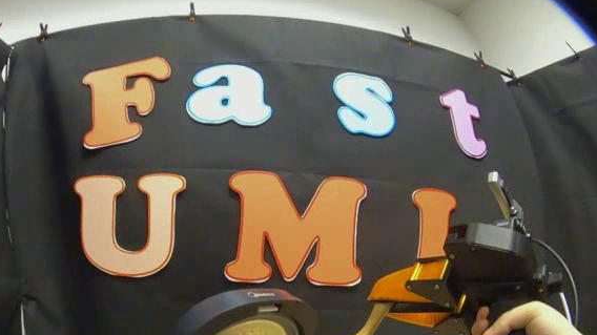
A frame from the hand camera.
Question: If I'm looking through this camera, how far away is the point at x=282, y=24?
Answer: 105cm

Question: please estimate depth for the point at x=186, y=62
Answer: 93cm

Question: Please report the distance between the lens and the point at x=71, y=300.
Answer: 72cm

